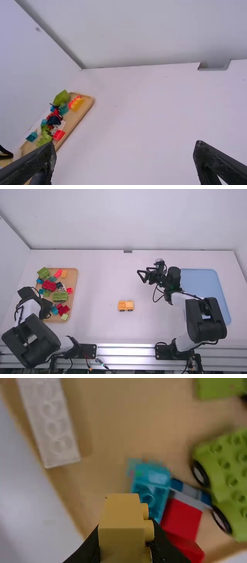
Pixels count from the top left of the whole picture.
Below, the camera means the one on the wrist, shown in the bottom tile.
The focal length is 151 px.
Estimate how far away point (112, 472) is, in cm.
15.3
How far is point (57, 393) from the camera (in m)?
0.130
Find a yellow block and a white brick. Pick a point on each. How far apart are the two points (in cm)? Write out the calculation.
Yellow block: pixel (121, 520), depth: about 6.3 cm
White brick: pixel (50, 420), depth: about 13.3 cm
Offset in the image plane: about 9.3 cm
Depth offset = 13.3 - 6.3 = 7.0 cm
Distance = sqrt(offset in the image plane^2 + depth offset^2) = sqrt(9.3^2 + 7.0^2) = 11.6 cm
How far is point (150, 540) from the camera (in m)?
0.068
